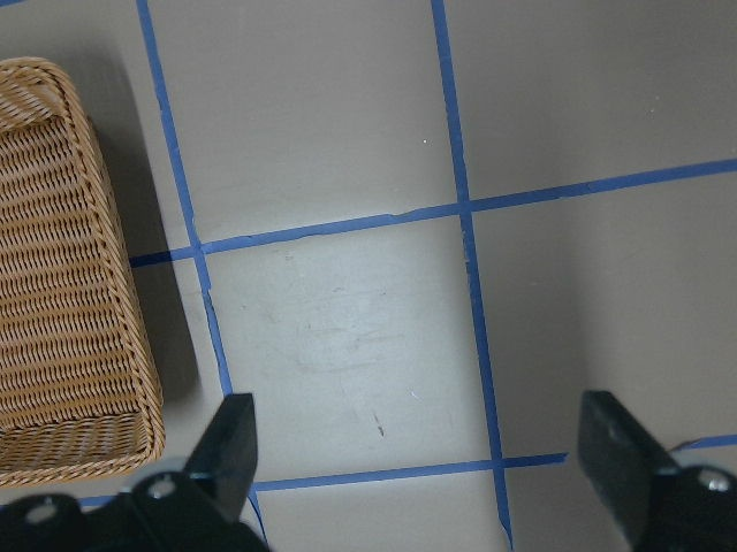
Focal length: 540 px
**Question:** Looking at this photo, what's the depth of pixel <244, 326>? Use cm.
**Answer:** about 48.6 cm

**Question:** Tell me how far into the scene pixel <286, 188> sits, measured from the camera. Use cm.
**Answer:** about 45.8 cm

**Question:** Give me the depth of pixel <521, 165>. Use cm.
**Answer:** about 43.6 cm

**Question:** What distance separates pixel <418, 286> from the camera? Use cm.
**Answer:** about 46.4 cm

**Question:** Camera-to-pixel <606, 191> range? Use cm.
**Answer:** about 43.4 cm

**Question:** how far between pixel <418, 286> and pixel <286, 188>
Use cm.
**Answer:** about 14.1 cm

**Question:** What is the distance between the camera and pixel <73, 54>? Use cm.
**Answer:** about 45.2 cm

